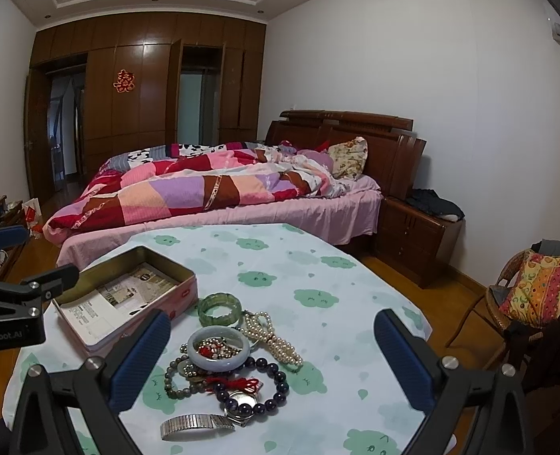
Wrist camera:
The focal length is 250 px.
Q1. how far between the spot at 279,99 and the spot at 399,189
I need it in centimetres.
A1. 228.3 cm.

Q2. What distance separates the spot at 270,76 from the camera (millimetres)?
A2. 3165 mm.

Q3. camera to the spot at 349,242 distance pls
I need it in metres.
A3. 1.561 m.

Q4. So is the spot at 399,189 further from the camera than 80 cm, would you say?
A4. Yep.

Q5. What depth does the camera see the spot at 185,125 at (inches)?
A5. 144.7 in.

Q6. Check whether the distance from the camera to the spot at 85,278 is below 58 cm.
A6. Yep.

